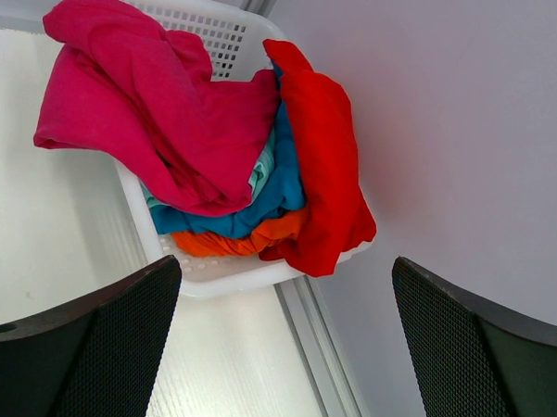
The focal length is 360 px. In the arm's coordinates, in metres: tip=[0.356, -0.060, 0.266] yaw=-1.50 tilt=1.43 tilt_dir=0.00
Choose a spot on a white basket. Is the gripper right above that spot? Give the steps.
White basket: at (232, 32)
Where the gripper would land: (161, 360)
Offset right in the image: about -0.002 m
Offset up in the image: about 0.397 m
Image right, in the arm's axes = (cos(yaw), sin(yaw)) = (cos(-1.50), sin(-1.50)) = (0.071, -0.997)
Image up, in the arm's axes = (-sin(yaw), cos(yaw)) = (0.997, 0.071)
Move = offset right * image right + offset up * image up = -0.002 * (0.071, -0.997) + 0.397 * (0.997, 0.071) = (0.396, 0.030) m
New position = tip + move = (0.356, -0.060) + (0.396, 0.030) = (0.752, -0.030) m
Length of the move = sqrt(0.396^2 + 0.030^2) = 0.397 m
Lined up (within 0.02 m)? 0.397 >= 0.02, so no
